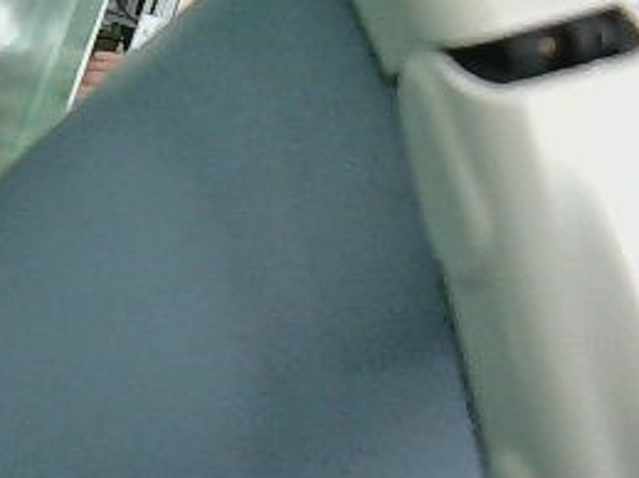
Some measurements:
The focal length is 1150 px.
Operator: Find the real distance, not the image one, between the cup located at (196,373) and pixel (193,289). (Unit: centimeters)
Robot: 0.8 centimeters
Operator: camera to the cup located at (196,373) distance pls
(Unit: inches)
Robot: 4.2 inches
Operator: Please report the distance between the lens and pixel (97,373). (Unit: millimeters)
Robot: 109 millimeters
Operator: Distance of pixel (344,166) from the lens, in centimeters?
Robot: 10.2 centimeters
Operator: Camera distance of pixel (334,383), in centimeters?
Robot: 10.5 centimeters
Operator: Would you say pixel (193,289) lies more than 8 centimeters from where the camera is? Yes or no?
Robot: Yes
